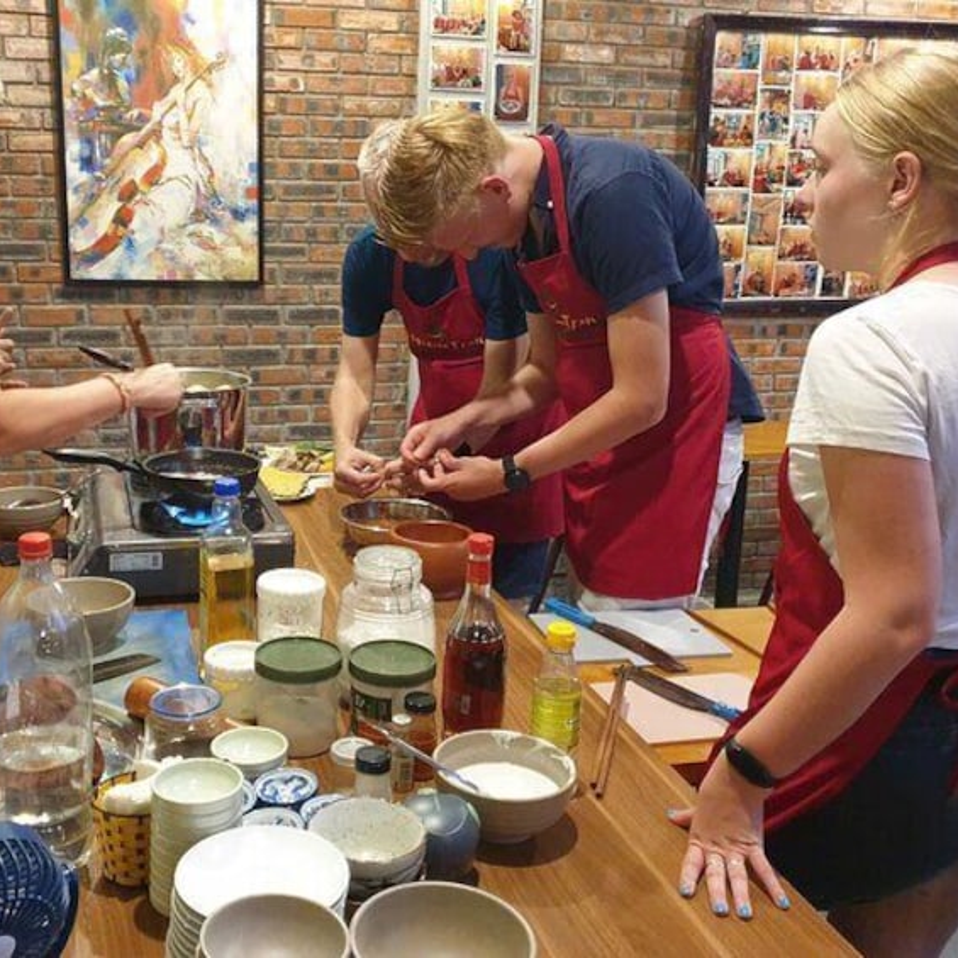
Operator: Can you tell how far the soy sauce bottle near <475, 650> is from the camera? [centimetres] Digits only.
Robot: 163
Operator: how much further back is the knife near <99, 675> compared to pixel <891, 182>
[centimetres] Digits only.
Robot: 26
Operator: What is the distance between the camera and the glass bottle of oil near <226, 572>? [centimetres] Digits only.
Robot: 183
Operator: Quick one: pixel <855, 426> or pixel <646, 358>, which is farther out from the camera?
Robot: pixel <646, 358>
Operator: From this vantage point, how far off is the frying pan? [centimetres] Digits only.
Robot: 218
